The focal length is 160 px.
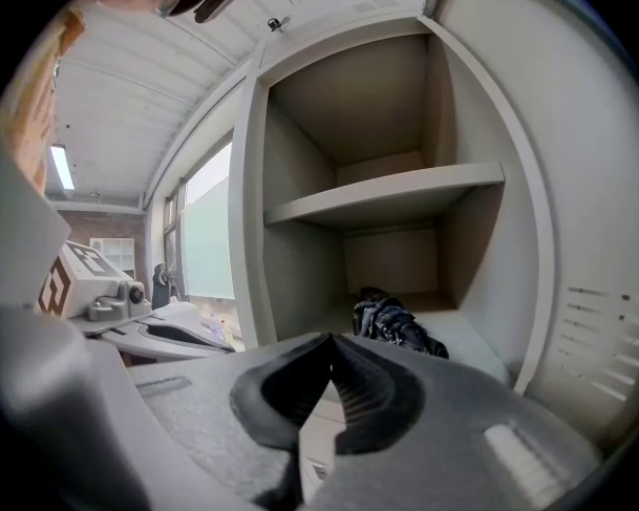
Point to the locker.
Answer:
(484, 254)

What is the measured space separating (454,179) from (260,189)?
210 mm

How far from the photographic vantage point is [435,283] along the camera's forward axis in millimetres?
411

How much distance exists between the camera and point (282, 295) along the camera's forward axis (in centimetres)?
23.8

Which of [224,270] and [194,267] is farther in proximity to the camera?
[194,267]

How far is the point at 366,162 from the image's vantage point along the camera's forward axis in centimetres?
48.3

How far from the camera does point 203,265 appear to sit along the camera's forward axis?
175.0 centimetres

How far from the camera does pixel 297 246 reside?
0.934ft

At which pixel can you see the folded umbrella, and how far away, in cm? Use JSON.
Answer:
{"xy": [395, 319], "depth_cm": 16.1}

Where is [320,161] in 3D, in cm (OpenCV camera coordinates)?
(0.1, -26.9, 41.4)

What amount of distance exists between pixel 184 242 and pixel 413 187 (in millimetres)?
2943

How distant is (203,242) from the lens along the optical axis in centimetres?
171.8

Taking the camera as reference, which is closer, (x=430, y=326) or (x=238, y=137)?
(x=238, y=137)

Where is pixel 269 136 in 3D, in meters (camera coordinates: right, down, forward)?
(-0.086, -0.199, 0.226)

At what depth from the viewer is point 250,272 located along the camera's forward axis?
6.28 inches

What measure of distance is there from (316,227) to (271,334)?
0.25 m

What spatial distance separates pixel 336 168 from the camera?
20.63 inches

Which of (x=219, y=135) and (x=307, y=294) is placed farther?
(x=219, y=135)

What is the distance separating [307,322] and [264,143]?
326mm
